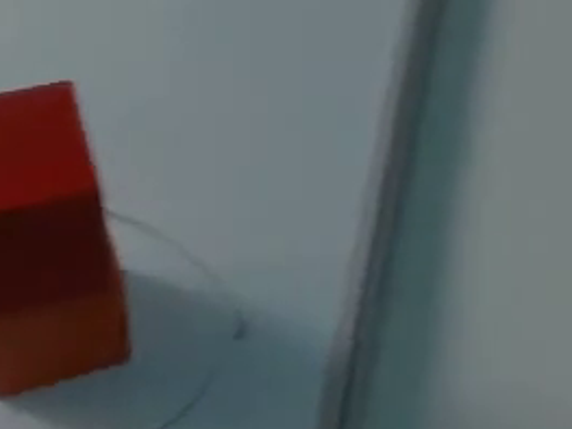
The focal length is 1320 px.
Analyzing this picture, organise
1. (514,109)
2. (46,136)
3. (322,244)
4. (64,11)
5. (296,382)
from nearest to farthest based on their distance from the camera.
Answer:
(46,136), (296,382), (322,244), (514,109), (64,11)

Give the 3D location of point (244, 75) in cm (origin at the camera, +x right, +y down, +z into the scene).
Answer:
(-1.8, -5.9, 56.6)

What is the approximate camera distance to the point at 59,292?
1.377 feet

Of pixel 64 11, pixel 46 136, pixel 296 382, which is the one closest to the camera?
pixel 46 136

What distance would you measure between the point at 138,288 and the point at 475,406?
0.424ft

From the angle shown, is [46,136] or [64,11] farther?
[64,11]

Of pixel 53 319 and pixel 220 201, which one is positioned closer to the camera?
pixel 53 319

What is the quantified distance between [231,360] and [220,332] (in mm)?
14

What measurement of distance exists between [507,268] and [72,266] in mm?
169

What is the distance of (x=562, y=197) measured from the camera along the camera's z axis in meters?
0.52

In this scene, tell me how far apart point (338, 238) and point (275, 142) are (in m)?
0.06

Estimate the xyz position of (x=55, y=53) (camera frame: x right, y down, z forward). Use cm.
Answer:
(-10.1, -7.1, 58.0)

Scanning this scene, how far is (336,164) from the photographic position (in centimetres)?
52.8

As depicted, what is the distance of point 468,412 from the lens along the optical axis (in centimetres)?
45.0

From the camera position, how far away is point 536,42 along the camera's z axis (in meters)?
0.58

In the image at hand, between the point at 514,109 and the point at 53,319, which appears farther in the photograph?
the point at 514,109

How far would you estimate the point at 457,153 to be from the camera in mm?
535

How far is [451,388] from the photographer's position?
45.7 cm

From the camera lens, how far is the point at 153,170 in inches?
20.77

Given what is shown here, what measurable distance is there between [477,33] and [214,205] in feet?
0.50

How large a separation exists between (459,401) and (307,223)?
9.5 centimetres

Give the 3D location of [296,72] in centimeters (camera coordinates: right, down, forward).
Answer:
(0.4, -6.0, 56.6)

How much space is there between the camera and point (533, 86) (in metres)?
0.56
